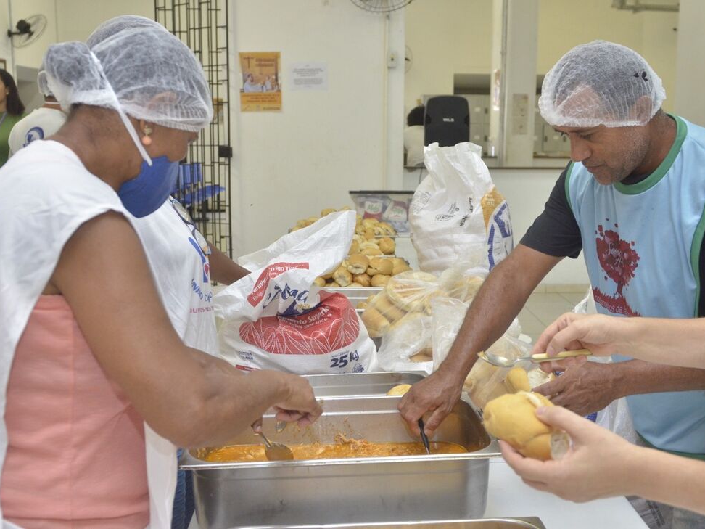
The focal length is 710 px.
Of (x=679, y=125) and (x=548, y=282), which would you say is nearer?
(x=679, y=125)

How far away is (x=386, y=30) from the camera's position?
17.5 feet

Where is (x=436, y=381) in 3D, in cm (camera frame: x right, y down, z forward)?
(19, 26, 162)

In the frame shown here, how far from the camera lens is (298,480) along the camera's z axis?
1268 mm

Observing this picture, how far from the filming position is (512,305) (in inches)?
71.4

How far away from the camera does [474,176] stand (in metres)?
2.83

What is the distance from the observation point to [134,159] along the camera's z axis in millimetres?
1081

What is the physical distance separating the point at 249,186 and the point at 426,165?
285 centimetres

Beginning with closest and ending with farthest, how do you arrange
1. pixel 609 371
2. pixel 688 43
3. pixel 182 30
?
pixel 609 371
pixel 688 43
pixel 182 30

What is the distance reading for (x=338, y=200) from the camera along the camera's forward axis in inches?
221

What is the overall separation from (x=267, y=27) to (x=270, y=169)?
106cm

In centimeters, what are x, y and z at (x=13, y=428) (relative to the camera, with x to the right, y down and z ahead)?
(-47, 23, 100)

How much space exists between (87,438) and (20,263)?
0.27 m

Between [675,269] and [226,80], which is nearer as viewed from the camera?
[675,269]

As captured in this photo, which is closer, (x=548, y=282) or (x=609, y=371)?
(x=609, y=371)

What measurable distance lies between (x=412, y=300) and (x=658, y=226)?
101 cm

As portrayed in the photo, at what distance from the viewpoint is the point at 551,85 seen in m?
1.61

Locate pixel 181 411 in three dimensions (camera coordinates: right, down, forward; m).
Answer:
(-0.23, 0.19, 0.94)

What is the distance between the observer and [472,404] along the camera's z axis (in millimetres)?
1622

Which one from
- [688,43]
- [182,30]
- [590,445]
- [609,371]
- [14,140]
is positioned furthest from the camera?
[182,30]

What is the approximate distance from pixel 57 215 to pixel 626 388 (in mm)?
1114

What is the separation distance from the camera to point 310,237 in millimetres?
2148

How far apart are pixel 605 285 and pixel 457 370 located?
41 centimetres
